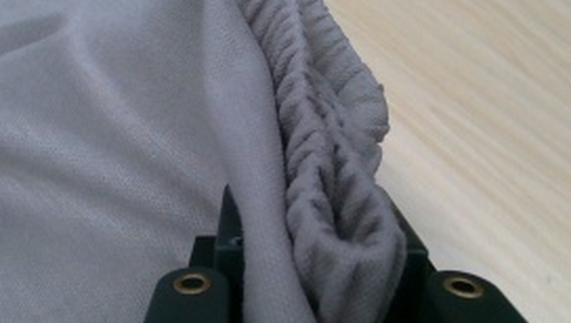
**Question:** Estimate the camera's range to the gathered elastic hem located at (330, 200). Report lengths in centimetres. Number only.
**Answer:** 9.2

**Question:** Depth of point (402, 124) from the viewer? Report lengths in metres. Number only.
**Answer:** 0.260

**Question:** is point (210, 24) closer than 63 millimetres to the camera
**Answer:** Nope.

